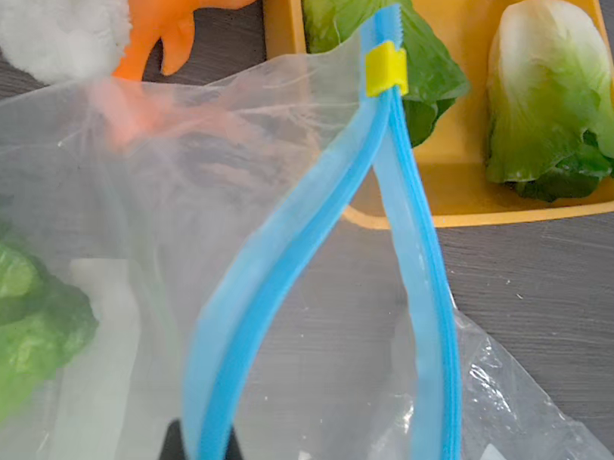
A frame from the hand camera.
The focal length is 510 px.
### How far does the camera sit from pixel (541,416)?
Approx. 48.6 cm

### Could you tell me how far apart the yellow plastic tray at (474,216) and pixel (455,17) really are?
Approx. 21.5 cm

### Who is nearer to the camera, the yellow plastic tray at (474,216) or pixel (590,182)?
The yellow plastic tray at (474,216)

### How far from pixel (584,245) is pixel (509,340)?
Approx. 15.2 cm

### What's the camera's distance to pixel (455,17)?
Approx. 52.0 cm

### Work out how far pixel (509,340) is from the camera's viewpoint.
Approx. 52.5 cm

